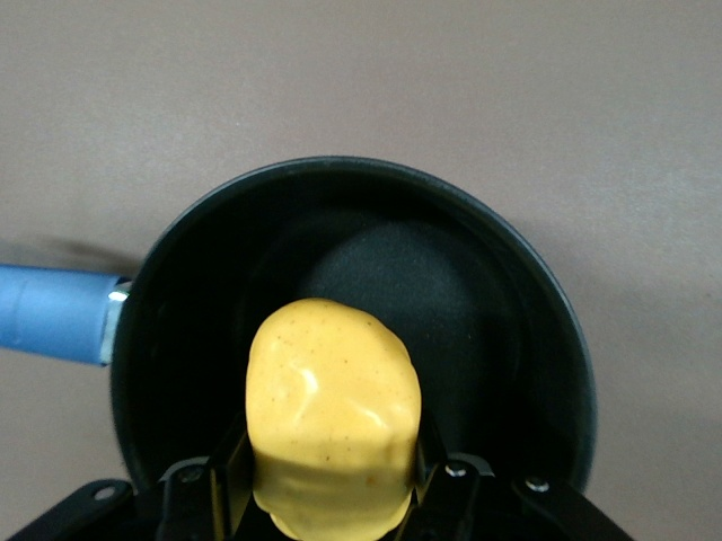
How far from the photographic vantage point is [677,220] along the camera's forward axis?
0.651 ft

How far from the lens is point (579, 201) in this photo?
205 mm

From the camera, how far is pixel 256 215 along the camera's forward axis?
185mm

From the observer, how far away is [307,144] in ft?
0.743

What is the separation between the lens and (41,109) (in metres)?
0.253

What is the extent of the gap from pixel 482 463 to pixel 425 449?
17 mm

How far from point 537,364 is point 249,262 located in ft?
0.481

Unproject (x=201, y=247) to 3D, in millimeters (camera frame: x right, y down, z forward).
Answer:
(-64, -10, 171)

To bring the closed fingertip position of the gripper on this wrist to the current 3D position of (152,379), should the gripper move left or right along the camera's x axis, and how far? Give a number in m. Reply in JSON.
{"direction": "left", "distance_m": 0.074}

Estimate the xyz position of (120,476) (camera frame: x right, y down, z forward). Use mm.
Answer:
(-149, 125, 265)

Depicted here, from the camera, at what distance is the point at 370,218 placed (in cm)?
22.1

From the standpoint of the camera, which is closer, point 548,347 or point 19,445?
point 548,347

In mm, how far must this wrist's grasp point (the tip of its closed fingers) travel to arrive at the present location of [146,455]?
72

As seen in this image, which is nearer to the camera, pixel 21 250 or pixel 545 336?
pixel 545 336

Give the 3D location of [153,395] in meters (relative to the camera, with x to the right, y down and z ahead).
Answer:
(-0.084, 0.049, 0.174)

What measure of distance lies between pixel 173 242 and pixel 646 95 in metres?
0.213

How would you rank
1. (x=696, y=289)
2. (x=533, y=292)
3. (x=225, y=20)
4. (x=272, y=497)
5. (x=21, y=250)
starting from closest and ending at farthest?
1. (x=272, y=497)
2. (x=533, y=292)
3. (x=696, y=289)
4. (x=225, y=20)
5. (x=21, y=250)

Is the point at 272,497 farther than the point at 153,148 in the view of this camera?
No

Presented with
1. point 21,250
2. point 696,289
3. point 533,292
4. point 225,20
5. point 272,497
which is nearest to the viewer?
point 272,497

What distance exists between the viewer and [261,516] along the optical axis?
0.168 meters

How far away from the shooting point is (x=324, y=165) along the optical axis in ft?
0.455

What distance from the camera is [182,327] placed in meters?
0.189

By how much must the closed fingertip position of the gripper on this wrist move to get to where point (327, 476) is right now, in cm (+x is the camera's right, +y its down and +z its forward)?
(0.1, -0.4, -4.5)

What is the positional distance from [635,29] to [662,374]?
160 millimetres

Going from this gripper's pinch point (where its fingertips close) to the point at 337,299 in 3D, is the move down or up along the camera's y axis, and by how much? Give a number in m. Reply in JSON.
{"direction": "up", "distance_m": 0.046}

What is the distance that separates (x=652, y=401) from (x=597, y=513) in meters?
0.141

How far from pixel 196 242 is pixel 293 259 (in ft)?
0.232
